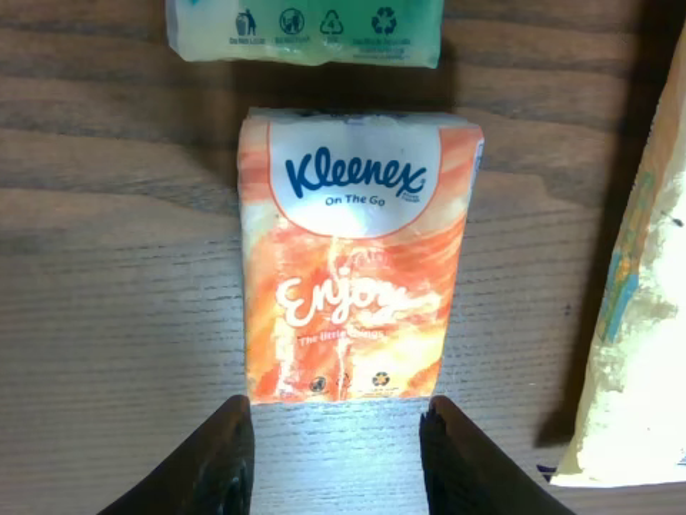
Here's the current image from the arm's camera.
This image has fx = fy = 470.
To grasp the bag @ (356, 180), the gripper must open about 0.05 m.
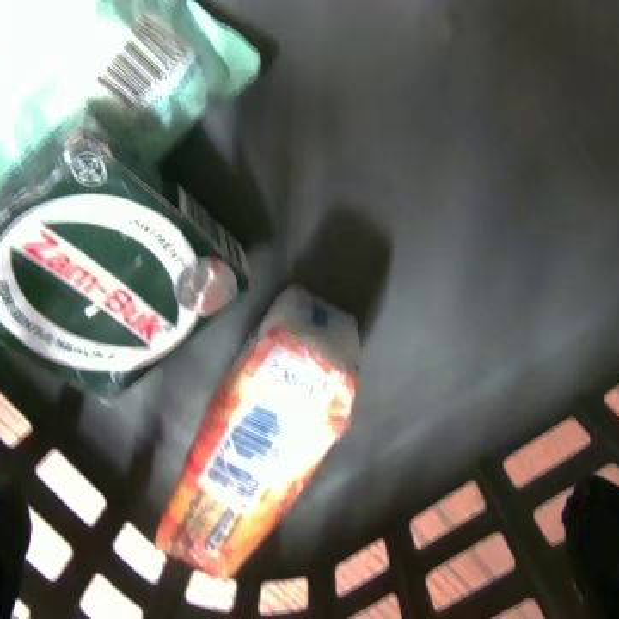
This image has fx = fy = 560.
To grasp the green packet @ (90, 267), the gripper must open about 0.06 m.
